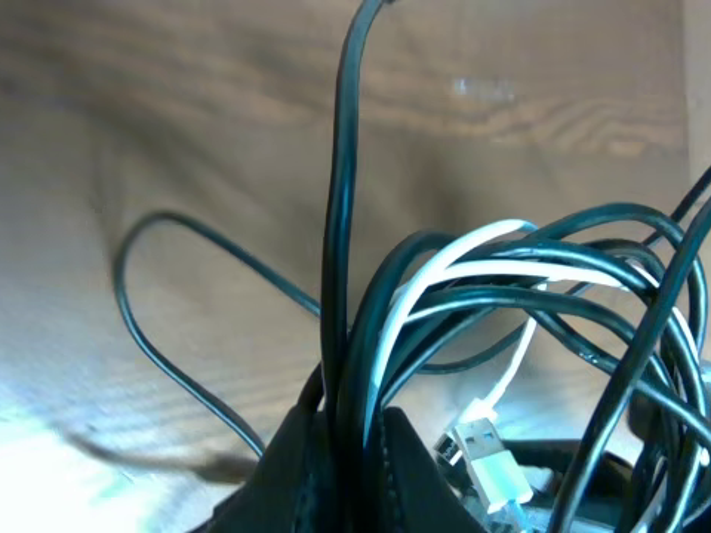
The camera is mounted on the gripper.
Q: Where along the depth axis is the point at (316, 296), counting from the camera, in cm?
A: 30.9 cm
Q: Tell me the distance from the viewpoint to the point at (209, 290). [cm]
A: 26.5 cm
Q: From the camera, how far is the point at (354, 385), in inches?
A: 3.5 in
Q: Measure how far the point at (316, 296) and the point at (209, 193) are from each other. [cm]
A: 9.3 cm
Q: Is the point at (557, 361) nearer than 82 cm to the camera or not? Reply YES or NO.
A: YES
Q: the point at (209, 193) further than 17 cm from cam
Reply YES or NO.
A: YES
